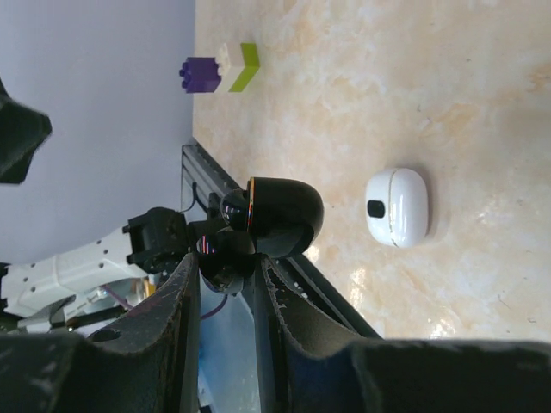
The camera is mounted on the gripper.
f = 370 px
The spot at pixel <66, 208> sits 73.8 cm from the camera.
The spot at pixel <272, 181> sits 13.9 cm from the camera.
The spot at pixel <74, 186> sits 72.6 cm from the camera.
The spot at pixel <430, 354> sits 3.4 cm from the camera.
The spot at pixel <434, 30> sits 23.7 cm from the camera.
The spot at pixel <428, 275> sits 26.1 cm from the camera.
